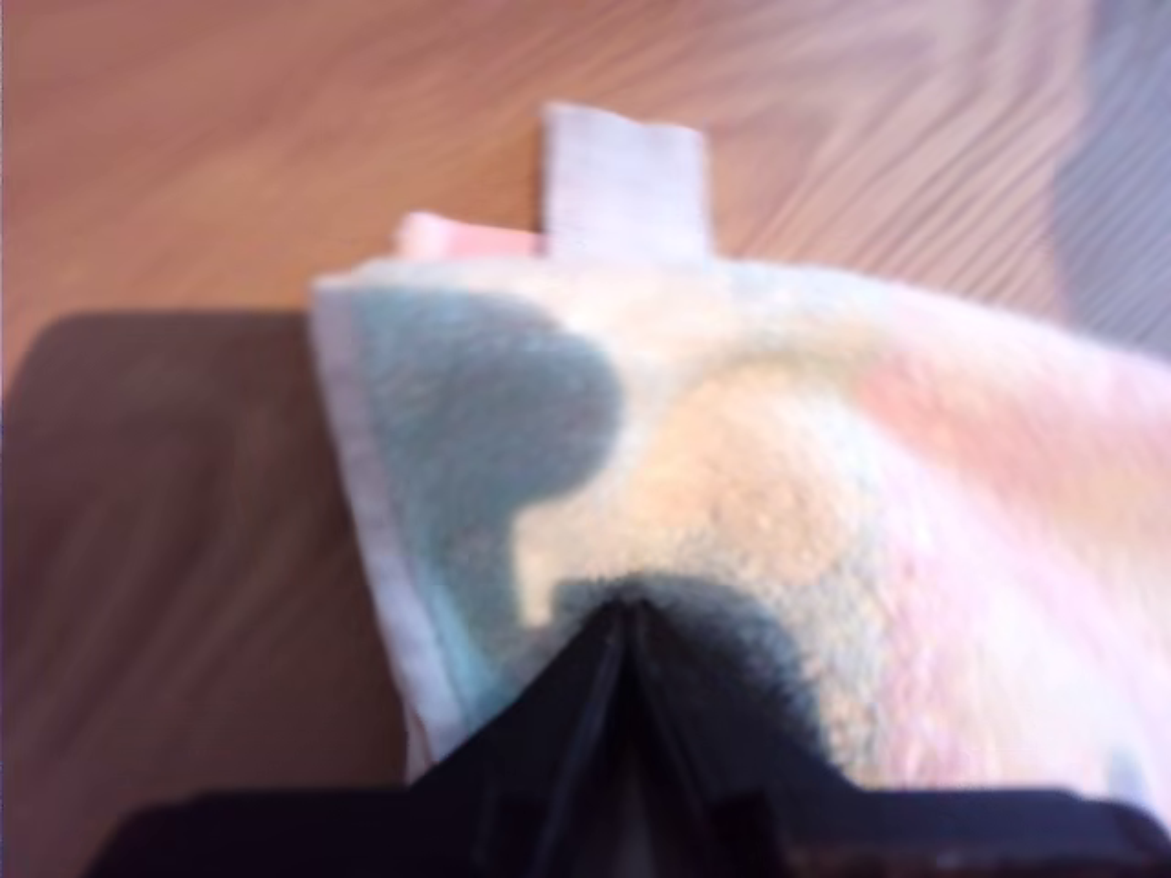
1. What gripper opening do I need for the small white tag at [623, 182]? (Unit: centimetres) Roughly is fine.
Approx. 3 cm
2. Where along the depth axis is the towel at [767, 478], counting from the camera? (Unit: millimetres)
Approx. 135 mm
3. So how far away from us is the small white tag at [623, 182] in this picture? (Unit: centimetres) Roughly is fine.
Approx. 15 cm
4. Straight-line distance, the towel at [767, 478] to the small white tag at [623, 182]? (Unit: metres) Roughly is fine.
Approx. 0.06 m
